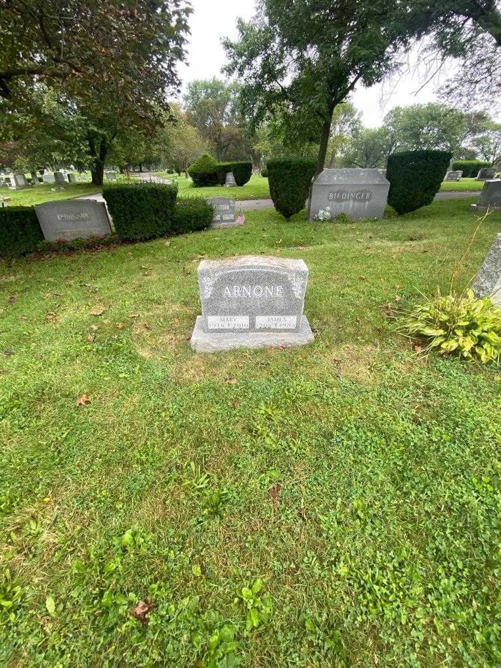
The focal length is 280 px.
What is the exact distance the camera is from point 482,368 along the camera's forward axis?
3017 millimetres

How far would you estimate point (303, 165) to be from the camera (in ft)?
29.7

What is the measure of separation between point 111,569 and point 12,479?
115 centimetres

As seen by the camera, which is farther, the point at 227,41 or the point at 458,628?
the point at 227,41

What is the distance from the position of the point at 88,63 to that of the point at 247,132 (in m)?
14.9

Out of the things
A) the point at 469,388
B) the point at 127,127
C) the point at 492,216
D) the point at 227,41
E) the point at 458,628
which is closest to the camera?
the point at 458,628

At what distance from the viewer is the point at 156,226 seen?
27.3ft

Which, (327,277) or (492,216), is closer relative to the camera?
(327,277)

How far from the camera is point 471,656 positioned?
1.33 meters

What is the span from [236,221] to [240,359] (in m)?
8.32

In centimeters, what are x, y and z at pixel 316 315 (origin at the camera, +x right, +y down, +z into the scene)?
(98, -27, 409)

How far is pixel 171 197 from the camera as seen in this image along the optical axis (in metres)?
8.23

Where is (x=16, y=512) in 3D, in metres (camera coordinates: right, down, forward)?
(-1.62, 1.24, 1.91)

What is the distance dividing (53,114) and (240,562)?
26289mm

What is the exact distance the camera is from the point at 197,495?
1994 millimetres

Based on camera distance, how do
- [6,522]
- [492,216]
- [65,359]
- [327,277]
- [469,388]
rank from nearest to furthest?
[6,522] < [469,388] < [65,359] < [327,277] < [492,216]

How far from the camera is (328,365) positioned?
3.17 m

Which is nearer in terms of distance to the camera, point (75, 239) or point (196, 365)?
point (196, 365)

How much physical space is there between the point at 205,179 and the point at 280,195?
770 inches

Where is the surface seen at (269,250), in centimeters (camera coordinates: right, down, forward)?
(48, -210, 695)

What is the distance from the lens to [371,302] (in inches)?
171

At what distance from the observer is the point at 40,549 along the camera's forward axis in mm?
1727

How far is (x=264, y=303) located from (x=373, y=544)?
2.46 meters
